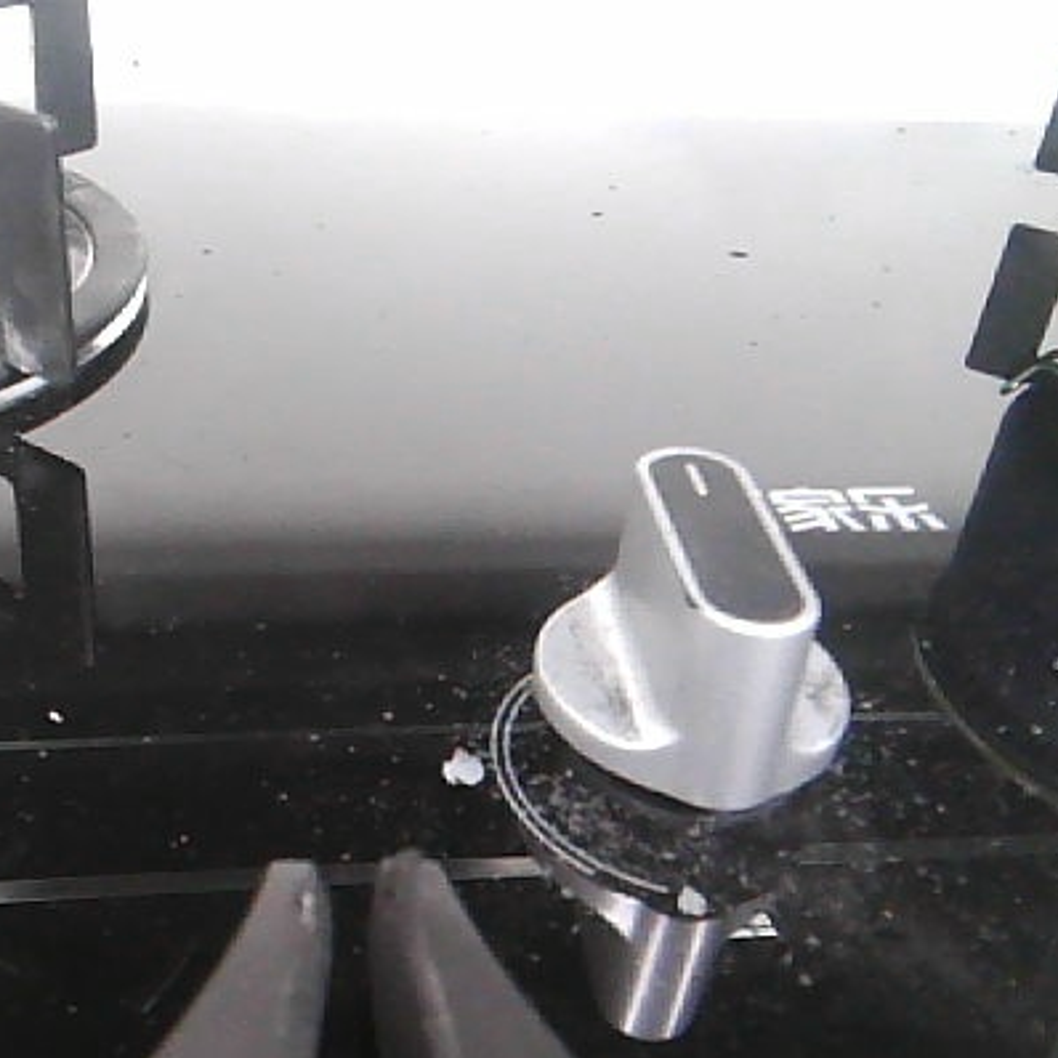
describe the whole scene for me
this is a close-up of a glossy black gas stovetop, with a silver control knob near the front and bits of burner hardware at the left and right edges. the surface is dusty with a few pale crumbs, and bright light washes out the top of the view. two grey gripper fingers reach in from the bottom.
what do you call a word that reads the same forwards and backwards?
a palindrome
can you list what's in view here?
there's a silver knob, a glossy black stovetop with white lettering, parts of burners and dark pan supports, some crumbs, and two gripper fingers.
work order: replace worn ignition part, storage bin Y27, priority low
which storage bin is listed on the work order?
bin Y27
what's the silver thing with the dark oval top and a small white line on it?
it's a control knob for the stove.
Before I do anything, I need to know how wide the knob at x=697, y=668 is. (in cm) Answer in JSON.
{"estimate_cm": 4}
